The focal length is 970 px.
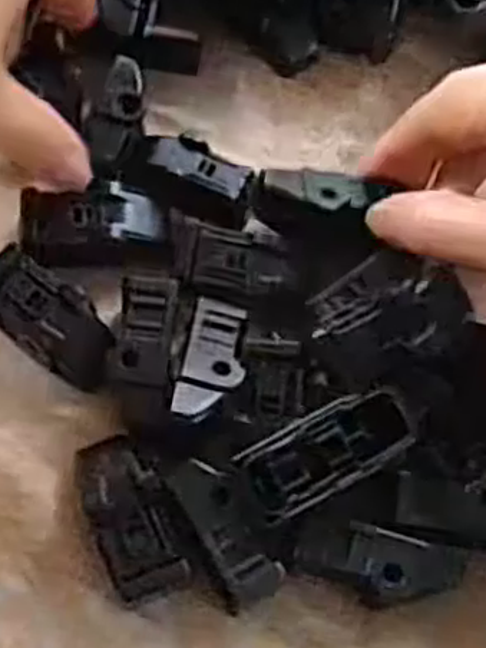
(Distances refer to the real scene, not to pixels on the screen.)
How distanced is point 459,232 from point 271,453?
0.084 metres

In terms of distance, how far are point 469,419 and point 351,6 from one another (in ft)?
0.525

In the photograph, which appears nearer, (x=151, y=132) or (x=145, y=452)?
(x=145, y=452)

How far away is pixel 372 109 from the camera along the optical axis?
35.9 centimetres

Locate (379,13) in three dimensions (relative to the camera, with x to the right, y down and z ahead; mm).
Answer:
(49, -113, 358)

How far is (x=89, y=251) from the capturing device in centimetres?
30.4

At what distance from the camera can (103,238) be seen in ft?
1.009

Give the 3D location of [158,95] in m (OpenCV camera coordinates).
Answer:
(-0.030, -0.081, 0.345)

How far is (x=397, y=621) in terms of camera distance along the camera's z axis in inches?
11.41

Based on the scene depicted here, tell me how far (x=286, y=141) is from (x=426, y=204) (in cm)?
7.3

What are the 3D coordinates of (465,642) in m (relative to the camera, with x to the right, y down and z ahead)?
(0.065, 0.094, 0.290)

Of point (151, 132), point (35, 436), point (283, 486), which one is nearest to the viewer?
point (283, 486)

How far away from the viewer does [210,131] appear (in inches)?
13.59

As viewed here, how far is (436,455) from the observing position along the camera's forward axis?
0.951 ft

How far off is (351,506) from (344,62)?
173 millimetres

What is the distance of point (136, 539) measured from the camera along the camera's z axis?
0.892ft

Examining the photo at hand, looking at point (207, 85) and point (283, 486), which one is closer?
point (283, 486)

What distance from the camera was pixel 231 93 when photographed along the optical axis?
354mm

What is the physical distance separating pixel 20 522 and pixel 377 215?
0.144m

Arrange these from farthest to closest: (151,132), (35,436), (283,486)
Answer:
(151,132), (35,436), (283,486)

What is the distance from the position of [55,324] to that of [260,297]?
0.065 metres

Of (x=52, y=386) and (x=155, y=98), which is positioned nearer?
(x=52, y=386)

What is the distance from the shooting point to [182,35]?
346mm
